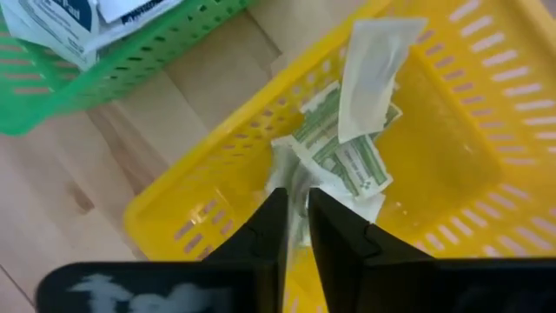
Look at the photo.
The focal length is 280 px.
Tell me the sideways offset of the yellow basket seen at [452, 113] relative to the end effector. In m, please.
0.075 right
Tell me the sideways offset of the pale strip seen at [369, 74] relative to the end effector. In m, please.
0.023 right
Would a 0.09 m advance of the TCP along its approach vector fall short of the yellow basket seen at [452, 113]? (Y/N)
N
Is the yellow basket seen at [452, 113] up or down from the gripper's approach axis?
up
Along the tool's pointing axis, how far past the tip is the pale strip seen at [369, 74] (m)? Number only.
0.010
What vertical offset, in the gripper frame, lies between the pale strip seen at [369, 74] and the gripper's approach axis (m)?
0.048 up
